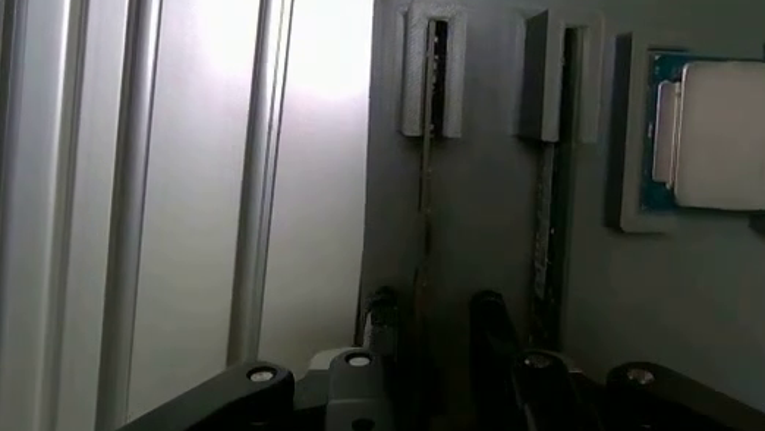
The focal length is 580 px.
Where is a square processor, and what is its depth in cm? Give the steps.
Location: (733, 141)
Endpoints: (732, 210), (738, 61)
Size in the image = √((738 − 732)² + (210 − 61)²) = 149 px
Real size ≈ 4.2 cm
Distance = focal length × real size ÷ size in the image = 580 × 4.2 ÷ 149 = 16.3 cm
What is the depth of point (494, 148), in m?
0.171
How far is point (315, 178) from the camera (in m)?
0.179
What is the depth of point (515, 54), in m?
0.168
